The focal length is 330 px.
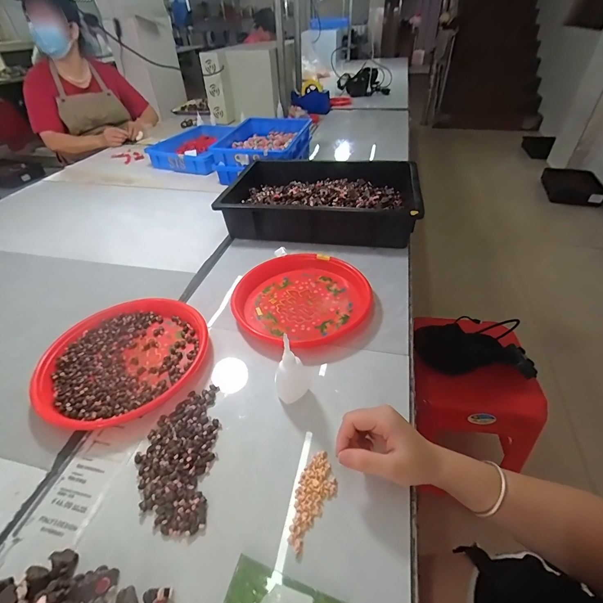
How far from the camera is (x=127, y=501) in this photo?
0.36 m

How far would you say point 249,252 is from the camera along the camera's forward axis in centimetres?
72.2

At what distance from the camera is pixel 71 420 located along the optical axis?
1.354ft

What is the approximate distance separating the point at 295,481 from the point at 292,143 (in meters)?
0.96

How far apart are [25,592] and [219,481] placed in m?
0.18

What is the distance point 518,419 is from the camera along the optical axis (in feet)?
2.33

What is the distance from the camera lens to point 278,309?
22.81 inches

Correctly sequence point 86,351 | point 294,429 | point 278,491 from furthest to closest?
point 86,351 > point 294,429 > point 278,491

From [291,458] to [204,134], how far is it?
1323 mm

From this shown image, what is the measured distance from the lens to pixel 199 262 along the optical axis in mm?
709

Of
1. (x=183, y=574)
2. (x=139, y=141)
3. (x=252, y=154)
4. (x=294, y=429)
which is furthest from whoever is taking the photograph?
(x=139, y=141)

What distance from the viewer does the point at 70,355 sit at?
0.51 metres

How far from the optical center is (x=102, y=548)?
0.33 meters

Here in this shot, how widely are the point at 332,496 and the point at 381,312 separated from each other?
0.982ft

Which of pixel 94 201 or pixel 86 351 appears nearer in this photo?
pixel 86 351

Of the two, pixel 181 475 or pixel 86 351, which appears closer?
pixel 181 475

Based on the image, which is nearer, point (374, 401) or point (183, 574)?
point (183, 574)

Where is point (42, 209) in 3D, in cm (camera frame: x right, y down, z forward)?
(-76.1, -27.0, 96.2)

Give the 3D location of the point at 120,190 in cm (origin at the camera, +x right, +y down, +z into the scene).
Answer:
(-57.1, -35.1, 103.5)

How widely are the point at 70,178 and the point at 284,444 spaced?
1150 mm

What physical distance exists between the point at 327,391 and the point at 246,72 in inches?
59.24

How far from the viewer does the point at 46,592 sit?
28.4 cm

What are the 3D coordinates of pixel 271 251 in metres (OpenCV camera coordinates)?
(-0.066, -0.111, 0.724)
